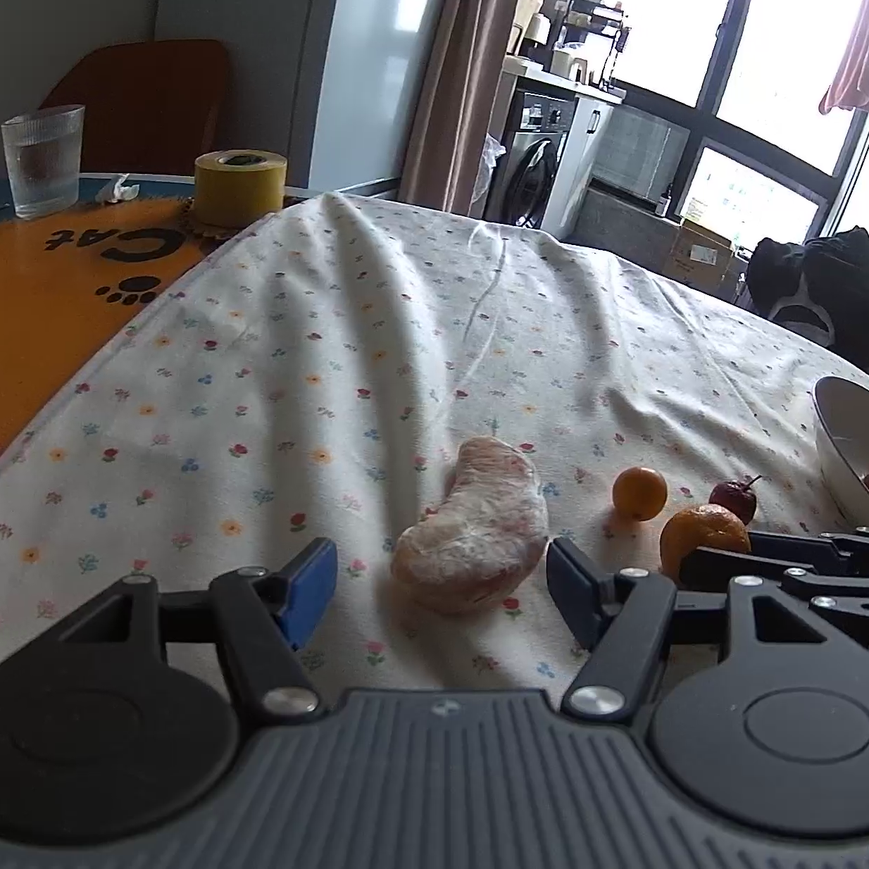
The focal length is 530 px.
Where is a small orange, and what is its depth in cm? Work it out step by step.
Position in the image: (639, 489)
Edges: (632, 517), (647, 467)
Apparent size = sqrt((647 - 632)**2 + (517 - 467)**2) = 52 px
Physical size ~ 2.3 cm
Depth = focal length * physical size / apparent size = 530 * 2.3 / 52 = 23.4 cm
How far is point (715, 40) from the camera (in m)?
1.850
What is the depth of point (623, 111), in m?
2.301
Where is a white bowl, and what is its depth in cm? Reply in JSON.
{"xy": [858, 425], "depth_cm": 32.4}
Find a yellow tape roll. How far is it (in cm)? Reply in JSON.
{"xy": [239, 186], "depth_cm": 36.0}
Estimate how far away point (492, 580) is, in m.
0.152
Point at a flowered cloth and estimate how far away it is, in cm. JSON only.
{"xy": [302, 390], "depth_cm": 23.5}
